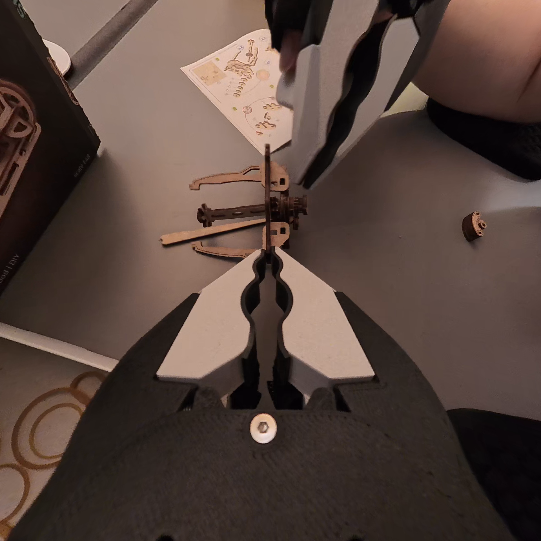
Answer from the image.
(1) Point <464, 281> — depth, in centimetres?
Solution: About 22.6 centimetres.
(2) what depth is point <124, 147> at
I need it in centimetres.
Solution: About 20.5 centimetres.
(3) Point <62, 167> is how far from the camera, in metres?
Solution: About 0.166 metres.
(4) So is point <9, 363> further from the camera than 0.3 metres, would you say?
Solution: No.
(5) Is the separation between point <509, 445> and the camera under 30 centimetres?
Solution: Yes.
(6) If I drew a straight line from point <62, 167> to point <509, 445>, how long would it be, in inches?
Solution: About 15.0 inches.
